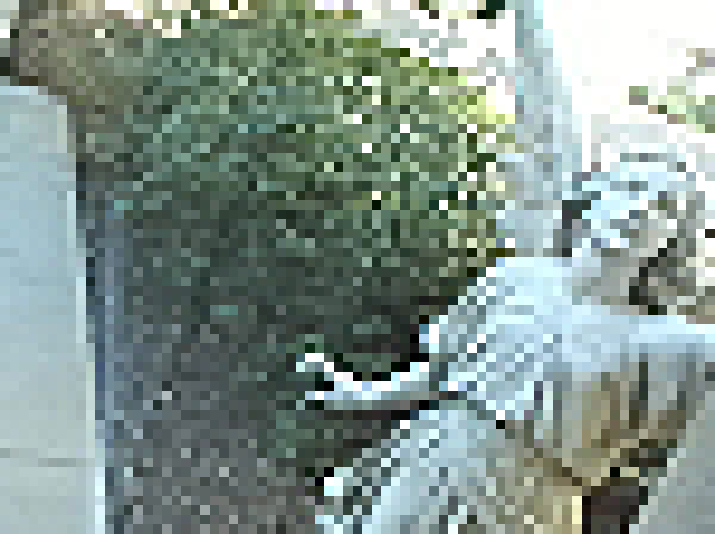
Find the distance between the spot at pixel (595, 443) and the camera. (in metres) 1.005 metres
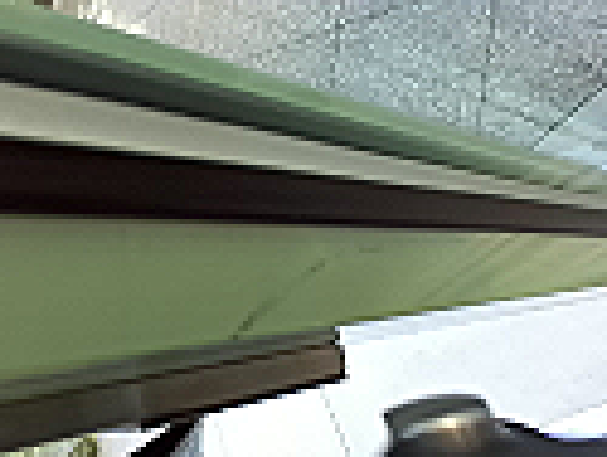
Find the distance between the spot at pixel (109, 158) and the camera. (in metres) 0.134 metres
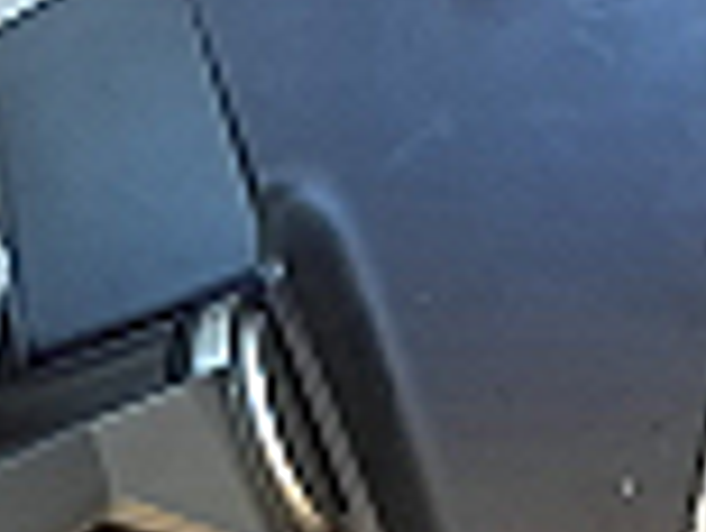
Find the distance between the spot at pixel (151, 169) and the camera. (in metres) 0.477 metres
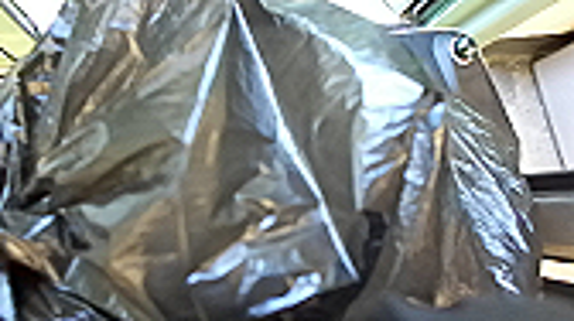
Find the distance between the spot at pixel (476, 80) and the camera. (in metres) 0.550 metres
